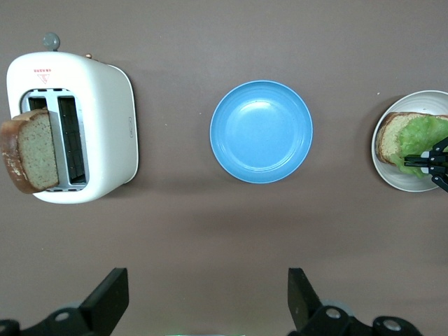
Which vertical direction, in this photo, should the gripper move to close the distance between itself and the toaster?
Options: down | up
up
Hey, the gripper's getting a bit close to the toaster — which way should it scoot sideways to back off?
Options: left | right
right
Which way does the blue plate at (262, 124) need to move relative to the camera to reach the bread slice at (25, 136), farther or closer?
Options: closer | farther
closer
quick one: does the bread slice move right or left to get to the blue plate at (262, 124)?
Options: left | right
right
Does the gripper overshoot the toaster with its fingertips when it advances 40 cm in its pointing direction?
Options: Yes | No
Yes
